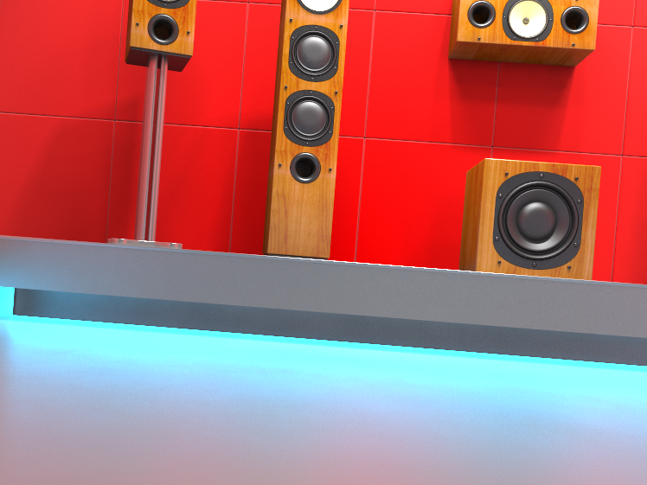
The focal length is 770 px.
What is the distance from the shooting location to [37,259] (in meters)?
2.26

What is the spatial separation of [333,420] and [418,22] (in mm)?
2228

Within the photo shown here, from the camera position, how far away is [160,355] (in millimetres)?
1754

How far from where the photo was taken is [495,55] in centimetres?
296

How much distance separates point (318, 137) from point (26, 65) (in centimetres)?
136

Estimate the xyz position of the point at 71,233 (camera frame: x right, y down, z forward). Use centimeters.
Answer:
(-101, -3, 306)

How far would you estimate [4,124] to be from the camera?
308 centimetres

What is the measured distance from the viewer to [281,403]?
1.28 meters

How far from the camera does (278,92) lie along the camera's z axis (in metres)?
2.55

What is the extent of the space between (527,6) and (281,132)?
1.06 metres

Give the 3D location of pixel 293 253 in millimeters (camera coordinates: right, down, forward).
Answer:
(-97, 37, 2484)

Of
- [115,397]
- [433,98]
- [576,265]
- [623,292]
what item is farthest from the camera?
[433,98]

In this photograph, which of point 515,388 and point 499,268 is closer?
point 515,388

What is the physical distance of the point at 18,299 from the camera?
246 cm

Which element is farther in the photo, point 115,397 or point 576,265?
point 576,265

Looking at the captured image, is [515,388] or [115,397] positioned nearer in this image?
[115,397]

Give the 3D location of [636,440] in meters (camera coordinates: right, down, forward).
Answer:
(0.49, 0.31, 1.20)

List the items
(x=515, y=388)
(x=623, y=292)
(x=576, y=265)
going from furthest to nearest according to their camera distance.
1. (x=576, y=265)
2. (x=623, y=292)
3. (x=515, y=388)

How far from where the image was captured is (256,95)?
10.0 ft

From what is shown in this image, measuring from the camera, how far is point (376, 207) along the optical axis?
3.03m

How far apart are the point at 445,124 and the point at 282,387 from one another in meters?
1.85

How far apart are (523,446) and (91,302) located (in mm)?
1713

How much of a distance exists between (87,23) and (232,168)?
0.82m
